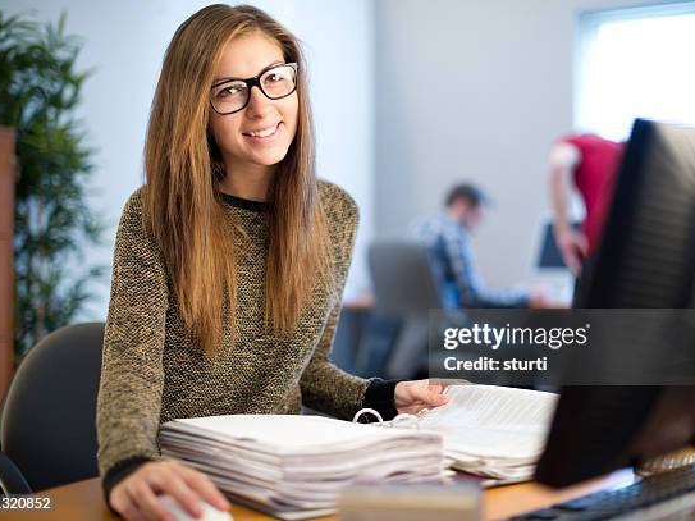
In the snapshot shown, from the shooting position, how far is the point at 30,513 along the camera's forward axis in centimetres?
97

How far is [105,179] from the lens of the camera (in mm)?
4632

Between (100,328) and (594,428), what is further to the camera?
(100,328)

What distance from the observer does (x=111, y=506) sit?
940mm

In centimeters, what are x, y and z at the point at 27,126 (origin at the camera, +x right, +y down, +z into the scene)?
(-123, -52, 347)

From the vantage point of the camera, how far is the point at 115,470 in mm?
944

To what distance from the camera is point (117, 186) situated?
15.5 ft

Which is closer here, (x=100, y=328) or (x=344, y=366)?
(x=100, y=328)

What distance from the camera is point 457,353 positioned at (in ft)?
3.32

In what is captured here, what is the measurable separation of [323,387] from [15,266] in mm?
2385

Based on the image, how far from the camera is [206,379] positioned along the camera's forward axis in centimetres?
134

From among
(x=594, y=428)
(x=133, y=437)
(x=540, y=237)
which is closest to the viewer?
(x=594, y=428)

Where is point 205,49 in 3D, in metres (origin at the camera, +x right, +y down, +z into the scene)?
(-0.21, -0.31, 1.32)

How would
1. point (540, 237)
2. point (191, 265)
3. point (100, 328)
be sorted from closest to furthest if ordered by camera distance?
point (191, 265) < point (100, 328) < point (540, 237)

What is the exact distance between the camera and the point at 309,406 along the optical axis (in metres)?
1.55

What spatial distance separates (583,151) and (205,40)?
7.21 feet

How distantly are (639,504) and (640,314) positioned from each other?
0.84ft

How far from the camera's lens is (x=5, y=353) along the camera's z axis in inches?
126

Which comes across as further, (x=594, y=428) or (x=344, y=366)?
(x=344, y=366)

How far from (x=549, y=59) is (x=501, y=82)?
393 millimetres

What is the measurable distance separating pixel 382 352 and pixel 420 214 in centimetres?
183

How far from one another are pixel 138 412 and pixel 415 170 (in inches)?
238

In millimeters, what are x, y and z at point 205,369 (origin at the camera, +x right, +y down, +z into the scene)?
(-211, 161, 1340)
